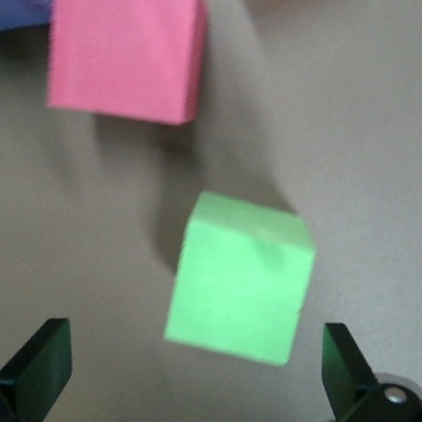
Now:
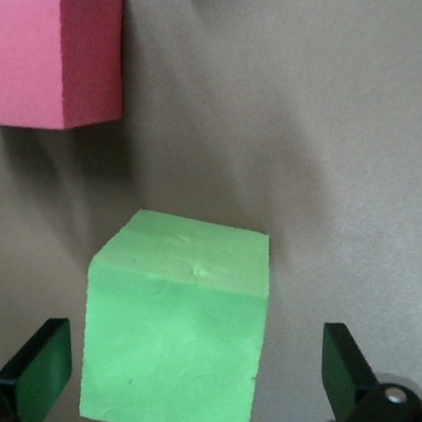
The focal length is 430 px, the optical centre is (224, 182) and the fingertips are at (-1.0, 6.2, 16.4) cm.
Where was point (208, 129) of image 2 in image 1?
[258, 133]
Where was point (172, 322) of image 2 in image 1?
[242, 269]
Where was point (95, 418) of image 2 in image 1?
[176, 339]
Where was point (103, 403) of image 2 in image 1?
[185, 328]
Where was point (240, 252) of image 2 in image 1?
[286, 225]
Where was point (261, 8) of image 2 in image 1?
[308, 45]
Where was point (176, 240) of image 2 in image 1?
[240, 213]
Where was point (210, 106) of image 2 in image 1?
[262, 116]
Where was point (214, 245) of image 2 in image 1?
[268, 219]
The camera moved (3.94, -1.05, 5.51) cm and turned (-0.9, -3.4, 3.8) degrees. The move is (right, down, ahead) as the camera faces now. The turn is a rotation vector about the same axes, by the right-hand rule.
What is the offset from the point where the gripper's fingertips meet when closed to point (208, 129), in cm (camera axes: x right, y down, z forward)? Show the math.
Match in image 1: (258, 133)
Lens distortion: small
Without the rotation = (258, 133) rotated by (0.9, 3.4, -3.8) degrees = (280, 123)
Parallax in x = 280 - 208 = 72 px
Pixels from centre = 280 - 224 = 56 px
Depth = (focal length × move right - pixels from centre × move ahead) / parallax = (430 × 3.94 - 56 × 5.51) / 72 = (1694.2 - 308.56) / 72 = 1385.64 / 72 = 19.2 cm
Right of the camera = (x - centre x) × depth / focal length = (208 - 224) × 19.2 / 430 = -0.7 cm
Down from the camera = (y - centre y) × depth / focal length = (129 - 182) × 19.2 / 430 = -2.4 cm
From the fingertips = (right, down, depth) - fingertips = (-0.7, -2.4, 19.2) - (-1.0, 6.2, 16.4) = (0.3, -8.6, 2.8) cm
Between the fingers? no
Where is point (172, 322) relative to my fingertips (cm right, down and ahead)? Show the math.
Match in image 1: (242, 269)
Lens distortion: small
Without the rotation = (242, 269) rotated by (0.9, 3.4, -3.8) degrees = (273, 260)
Parallax in x = 273 - 172 = 101 px
Pixels from centre = 273 - 224 = 49 px
Depth = (focal length × move right - pixels from centre × move ahead) / parallax = (430 × 3.94 - 49 × 5.51) / 101 = (1694.2 - 269.99) / 101 = 1424.21 / 101 = 14.1 cm
Right of the camera = (x - centre x) × depth / focal length = (172 - 224) × 14.1 / 430 = -1.7 cm
Down from the camera = (y - centre y) × depth / focal length = (322 - 182) × 14.1 / 430 = 4.6 cm
From the fingertips = (right, down, depth) - fingertips = (-1.7, 4.6, 14.1) - (-1.0, 6.2, 16.4) = (-0.7, -1.6, -2.3) cm
Between the fingers? no
